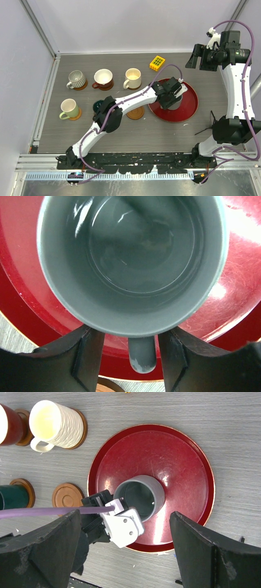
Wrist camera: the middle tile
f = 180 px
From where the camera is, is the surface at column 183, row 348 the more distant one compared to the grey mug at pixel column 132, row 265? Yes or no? No
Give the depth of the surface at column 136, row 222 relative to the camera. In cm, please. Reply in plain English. The distance between the lens and the surface at column 136, row 222 is 13.5 cm.
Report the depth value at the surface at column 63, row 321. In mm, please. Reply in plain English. Measured from the camera, the surface at column 63, row 321 is 204 mm away.
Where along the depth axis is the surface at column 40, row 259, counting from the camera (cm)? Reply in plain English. From the viewpoint of this photo, the surface at column 40, row 259 is 8.8 cm away.
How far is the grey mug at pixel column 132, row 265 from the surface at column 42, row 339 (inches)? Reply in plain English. From the grey mug at pixel column 132, row 265 to the surface at column 42, row 339 it is 5.2 in.
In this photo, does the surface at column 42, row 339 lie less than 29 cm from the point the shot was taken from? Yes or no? Yes
